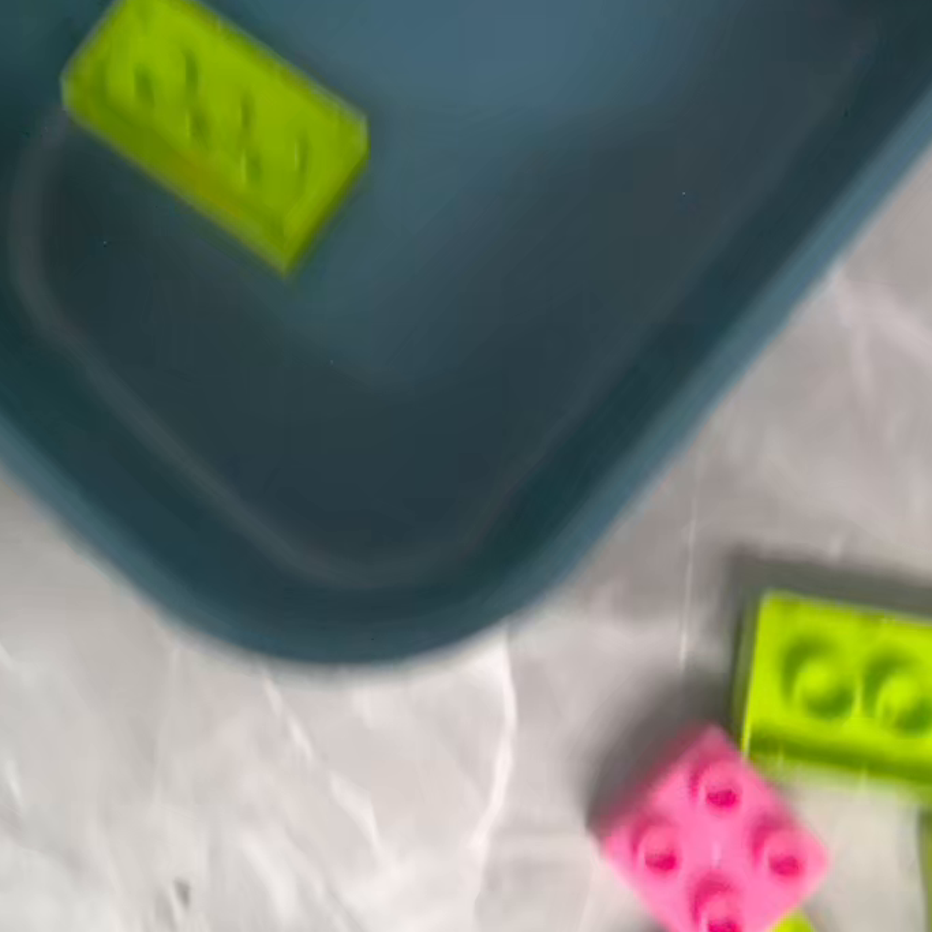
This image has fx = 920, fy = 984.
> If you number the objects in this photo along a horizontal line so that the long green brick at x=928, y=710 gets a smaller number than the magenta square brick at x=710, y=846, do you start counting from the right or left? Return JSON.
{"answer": "right"}
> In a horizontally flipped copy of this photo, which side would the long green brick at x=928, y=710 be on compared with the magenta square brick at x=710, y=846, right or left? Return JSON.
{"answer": "left"}
